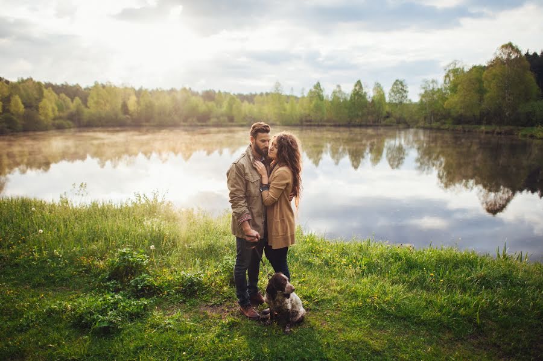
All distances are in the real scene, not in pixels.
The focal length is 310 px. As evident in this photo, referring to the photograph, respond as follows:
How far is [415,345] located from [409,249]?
3691 millimetres

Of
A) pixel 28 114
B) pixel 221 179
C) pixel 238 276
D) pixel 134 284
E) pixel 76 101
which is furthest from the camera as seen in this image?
pixel 76 101

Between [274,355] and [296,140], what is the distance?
2.58 meters

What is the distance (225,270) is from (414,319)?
3.00 metres

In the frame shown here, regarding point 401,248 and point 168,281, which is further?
point 401,248

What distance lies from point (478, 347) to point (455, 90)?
6306cm

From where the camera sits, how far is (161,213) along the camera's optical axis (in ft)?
33.7

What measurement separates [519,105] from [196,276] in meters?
49.0

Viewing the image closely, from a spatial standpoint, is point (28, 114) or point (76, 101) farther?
point (76, 101)

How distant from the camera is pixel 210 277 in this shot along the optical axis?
523 cm

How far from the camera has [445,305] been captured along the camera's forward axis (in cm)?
450

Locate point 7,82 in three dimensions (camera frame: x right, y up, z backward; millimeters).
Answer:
(-31290, 11586, -36719)

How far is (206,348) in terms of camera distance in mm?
3674

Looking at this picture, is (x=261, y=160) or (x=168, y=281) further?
(x=168, y=281)

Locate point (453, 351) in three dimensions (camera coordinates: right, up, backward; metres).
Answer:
(2.19, -2.05, -3.73)

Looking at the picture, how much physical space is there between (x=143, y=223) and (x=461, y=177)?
63.2 ft

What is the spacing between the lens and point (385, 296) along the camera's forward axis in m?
4.74

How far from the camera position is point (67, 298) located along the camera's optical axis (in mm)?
4711

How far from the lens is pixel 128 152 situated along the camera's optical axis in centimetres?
2936

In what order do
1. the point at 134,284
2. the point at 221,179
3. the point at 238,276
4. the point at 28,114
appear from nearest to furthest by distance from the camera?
the point at 238,276
the point at 134,284
the point at 221,179
the point at 28,114

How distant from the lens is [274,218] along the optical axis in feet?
12.9

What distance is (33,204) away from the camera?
955 cm

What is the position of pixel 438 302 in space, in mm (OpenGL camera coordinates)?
(2470, -1798, -4570)
